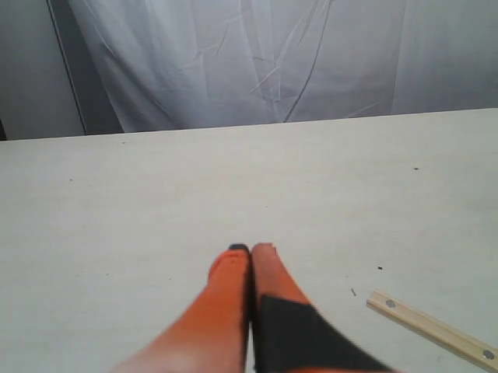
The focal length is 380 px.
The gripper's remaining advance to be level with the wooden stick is 13.5 cm.
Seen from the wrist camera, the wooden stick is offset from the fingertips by 16.2 cm to the right.
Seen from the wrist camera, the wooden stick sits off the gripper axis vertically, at 16.2 cm down.
